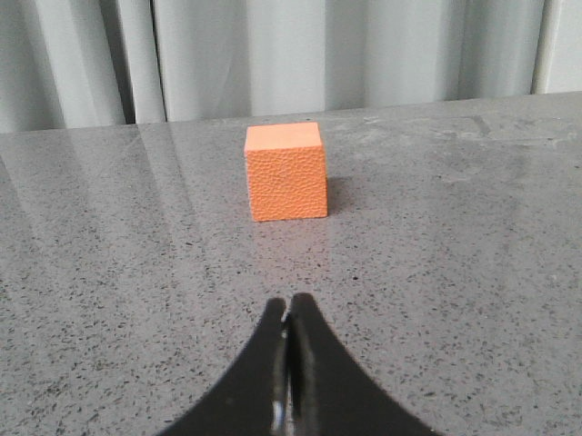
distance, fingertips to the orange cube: 22.2 centimeters.
